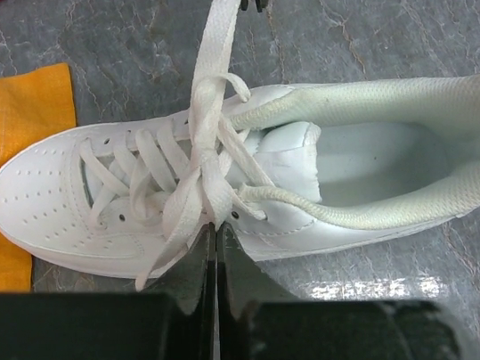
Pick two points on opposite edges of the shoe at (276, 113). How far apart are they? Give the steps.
Actual size ≈ 24.5 cm
Opposite edges: (3, 166), (479, 74)
Size in the image = √((479 - 3)² + (166 - 74)²) = 485 px
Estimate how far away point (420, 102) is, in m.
0.15
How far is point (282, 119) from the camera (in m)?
0.14
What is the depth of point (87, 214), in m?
0.18
